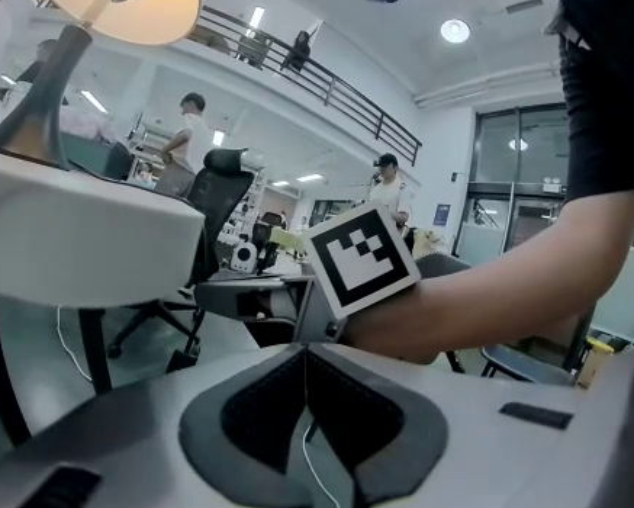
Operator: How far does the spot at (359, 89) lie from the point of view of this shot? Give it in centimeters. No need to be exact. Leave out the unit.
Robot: 359
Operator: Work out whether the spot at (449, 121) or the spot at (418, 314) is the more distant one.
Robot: spot at (449, 121)
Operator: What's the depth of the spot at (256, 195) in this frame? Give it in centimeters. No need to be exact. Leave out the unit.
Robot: 310
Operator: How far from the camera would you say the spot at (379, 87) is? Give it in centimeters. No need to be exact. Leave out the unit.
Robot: 383
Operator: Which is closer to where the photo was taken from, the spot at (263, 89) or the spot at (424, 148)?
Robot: spot at (263, 89)
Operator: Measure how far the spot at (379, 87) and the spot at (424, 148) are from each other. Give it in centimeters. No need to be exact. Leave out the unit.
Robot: 173
